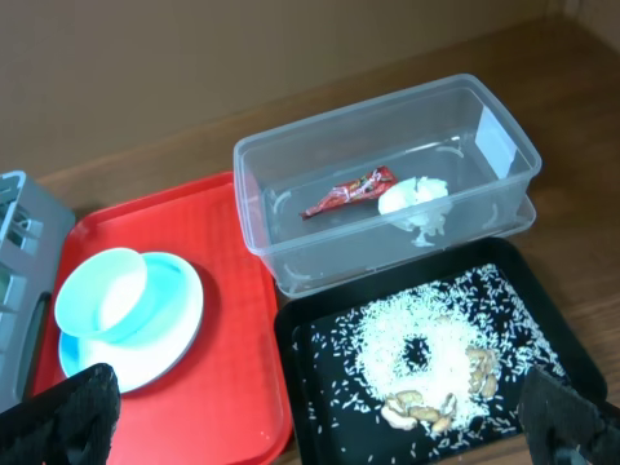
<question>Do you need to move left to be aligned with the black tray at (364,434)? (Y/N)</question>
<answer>N</answer>
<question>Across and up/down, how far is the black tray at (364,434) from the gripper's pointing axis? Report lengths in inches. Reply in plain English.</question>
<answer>The in-plane displacement from the gripper axis to the black tray at (364,434) amounts to 1.7 in right and 10.6 in down.</answer>
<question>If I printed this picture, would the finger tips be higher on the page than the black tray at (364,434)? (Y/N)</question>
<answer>Y.</answer>
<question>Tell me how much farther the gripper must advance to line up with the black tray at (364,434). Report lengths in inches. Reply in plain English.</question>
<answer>The fingertips would draw level with the black tray at (364,434) after a forward move of 8.2 in.</answer>
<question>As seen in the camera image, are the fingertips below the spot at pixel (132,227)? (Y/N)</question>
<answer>Y.</answer>
